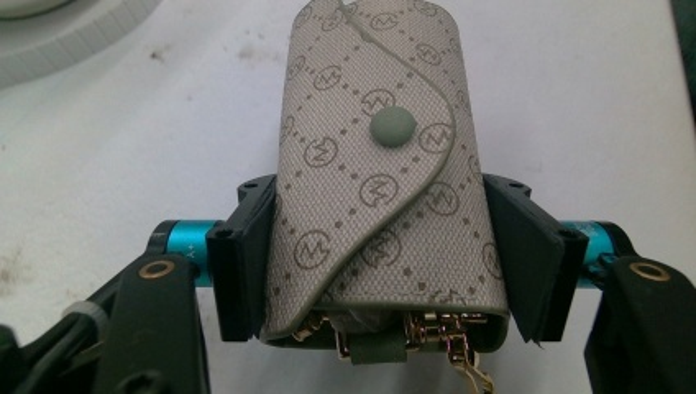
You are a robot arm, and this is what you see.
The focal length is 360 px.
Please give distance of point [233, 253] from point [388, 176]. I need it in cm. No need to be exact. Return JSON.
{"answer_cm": 4}

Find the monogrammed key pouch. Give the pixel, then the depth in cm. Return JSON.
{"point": [378, 173], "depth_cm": 8}

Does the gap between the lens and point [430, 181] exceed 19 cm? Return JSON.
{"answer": false}

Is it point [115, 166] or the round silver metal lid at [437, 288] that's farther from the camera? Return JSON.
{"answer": null}

